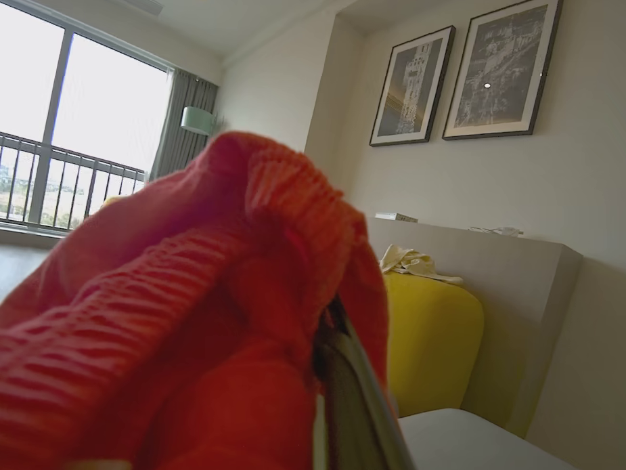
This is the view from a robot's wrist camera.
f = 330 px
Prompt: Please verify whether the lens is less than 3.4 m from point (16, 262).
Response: yes

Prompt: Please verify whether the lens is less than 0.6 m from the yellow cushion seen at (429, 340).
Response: no

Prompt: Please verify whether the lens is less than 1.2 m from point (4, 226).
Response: no

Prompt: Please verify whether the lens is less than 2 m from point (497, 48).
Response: yes

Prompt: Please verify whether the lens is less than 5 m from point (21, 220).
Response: yes

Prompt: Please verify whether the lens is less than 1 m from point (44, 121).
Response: no

